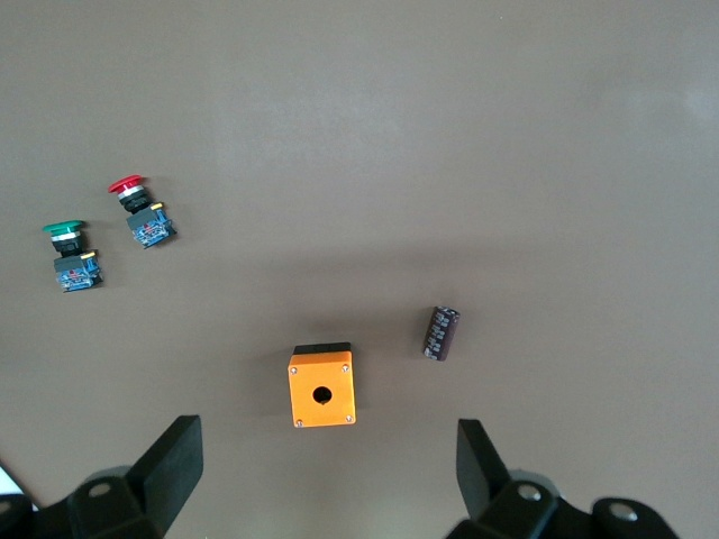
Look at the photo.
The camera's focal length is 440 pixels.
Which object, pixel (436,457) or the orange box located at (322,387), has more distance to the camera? pixel (436,457)
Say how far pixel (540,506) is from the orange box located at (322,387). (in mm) 428
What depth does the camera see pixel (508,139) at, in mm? 506
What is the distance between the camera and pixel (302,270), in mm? 531
